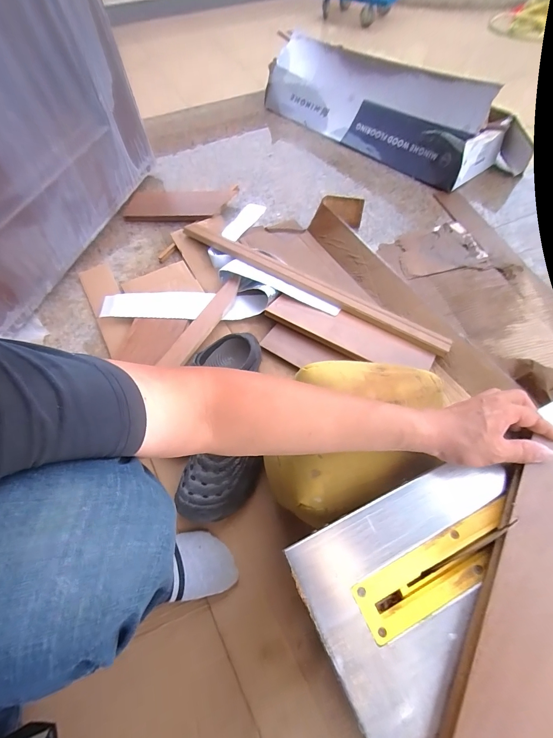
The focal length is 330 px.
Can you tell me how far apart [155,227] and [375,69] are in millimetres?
1062

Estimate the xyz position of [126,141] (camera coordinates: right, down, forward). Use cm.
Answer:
(-51.5, -78.3, 114.2)

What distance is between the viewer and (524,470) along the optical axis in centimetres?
35.5

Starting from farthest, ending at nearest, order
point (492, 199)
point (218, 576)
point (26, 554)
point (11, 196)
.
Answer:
point (492, 199) → point (11, 196) → point (218, 576) → point (26, 554)

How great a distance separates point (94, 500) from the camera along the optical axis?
195 mm

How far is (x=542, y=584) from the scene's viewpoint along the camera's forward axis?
0.30 meters

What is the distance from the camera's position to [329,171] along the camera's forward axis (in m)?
1.29

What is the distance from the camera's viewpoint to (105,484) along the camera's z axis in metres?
0.20

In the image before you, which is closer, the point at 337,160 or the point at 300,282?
the point at 300,282

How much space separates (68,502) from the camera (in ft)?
0.62

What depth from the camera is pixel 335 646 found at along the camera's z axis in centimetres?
29.6

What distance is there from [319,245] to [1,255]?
0.81 meters

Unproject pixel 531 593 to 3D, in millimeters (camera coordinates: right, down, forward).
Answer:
(228, 201, 298)

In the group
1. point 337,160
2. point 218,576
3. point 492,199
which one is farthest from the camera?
point 337,160

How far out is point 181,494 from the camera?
578 millimetres

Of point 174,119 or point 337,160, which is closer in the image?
point 337,160

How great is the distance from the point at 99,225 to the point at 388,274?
88.4 centimetres

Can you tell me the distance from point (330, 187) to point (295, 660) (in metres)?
1.31

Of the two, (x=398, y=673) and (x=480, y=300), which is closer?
(x=398, y=673)

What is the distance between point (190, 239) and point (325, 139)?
0.85 metres

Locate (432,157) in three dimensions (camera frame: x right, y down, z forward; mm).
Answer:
(557, -755, 1184)

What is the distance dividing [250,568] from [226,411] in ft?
1.30

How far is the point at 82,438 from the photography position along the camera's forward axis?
216 mm
